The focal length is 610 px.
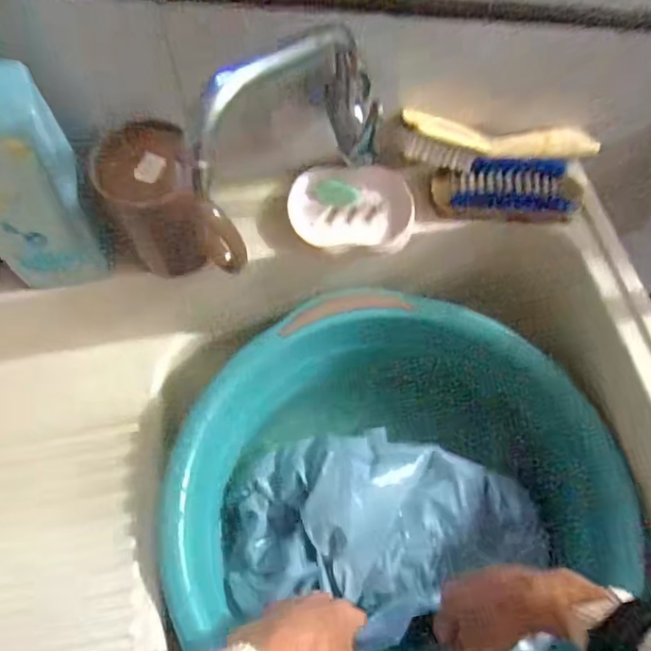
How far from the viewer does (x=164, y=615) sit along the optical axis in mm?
469

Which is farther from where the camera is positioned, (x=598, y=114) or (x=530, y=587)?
(x=598, y=114)

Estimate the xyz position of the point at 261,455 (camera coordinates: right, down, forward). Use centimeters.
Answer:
(-6.2, 12.6, 58.6)

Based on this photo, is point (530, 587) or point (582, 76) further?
point (582, 76)

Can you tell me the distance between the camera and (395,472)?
0.543 metres

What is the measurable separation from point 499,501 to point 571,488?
2.53 inches

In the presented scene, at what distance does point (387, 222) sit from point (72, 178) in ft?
0.875

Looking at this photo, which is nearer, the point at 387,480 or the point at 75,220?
the point at 75,220

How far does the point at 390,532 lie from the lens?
542 mm

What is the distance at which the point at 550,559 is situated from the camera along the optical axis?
536 mm

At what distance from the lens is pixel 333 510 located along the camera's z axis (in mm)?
530

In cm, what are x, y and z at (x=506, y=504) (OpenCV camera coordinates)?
(16.6, 16.4, 55.7)

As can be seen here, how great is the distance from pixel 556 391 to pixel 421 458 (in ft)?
0.444

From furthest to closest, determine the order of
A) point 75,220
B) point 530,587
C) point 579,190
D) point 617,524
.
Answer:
point 579,190 → point 617,524 → point 75,220 → point 530,587

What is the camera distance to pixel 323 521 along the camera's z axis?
0.530 m

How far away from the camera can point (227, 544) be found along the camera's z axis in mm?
547

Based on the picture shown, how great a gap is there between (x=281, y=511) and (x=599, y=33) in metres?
0.518

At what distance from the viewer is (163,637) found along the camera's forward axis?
1.513ft

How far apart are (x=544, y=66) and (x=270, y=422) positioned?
43.1cm

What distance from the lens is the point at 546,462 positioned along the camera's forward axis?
548 millimetres

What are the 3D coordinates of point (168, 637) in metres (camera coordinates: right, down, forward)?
(-0.119, 0.237, 0.460)

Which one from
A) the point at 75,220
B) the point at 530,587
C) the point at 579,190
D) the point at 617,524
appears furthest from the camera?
the point at 579,190

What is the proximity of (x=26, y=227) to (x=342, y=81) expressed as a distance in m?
0.259
